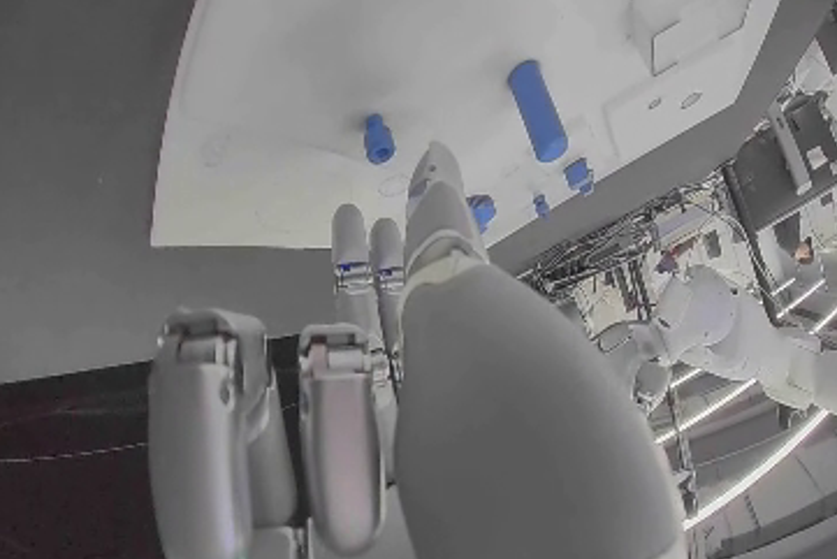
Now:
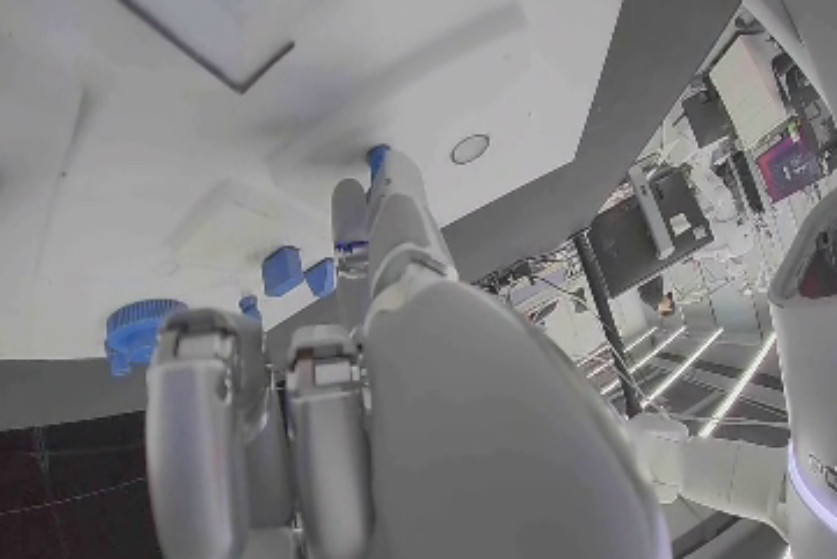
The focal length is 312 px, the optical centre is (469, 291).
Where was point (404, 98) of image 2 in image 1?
[672, 78]
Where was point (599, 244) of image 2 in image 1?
[741, 177]
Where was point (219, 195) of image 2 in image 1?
[573, 123]
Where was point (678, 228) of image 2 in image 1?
[814, 162]
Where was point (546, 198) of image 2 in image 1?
[710, 132]
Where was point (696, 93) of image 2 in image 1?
[826, 14]
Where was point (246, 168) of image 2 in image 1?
[595, 109]
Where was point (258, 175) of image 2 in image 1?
[597, 113]
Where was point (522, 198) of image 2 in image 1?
[697, 132]
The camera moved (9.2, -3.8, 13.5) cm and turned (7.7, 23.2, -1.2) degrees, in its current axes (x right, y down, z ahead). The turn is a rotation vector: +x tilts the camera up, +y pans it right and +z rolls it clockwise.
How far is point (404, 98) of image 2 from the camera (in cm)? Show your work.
Same point in image 1: (672, 78)
Lens distortion: too large to triangulate
Depth by eye: about 11.1 cm
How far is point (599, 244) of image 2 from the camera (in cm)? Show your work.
Same point in image 1: (741, 177)
Lens distortion: too large to triangulate
Depth by eye: about 130.2 cm
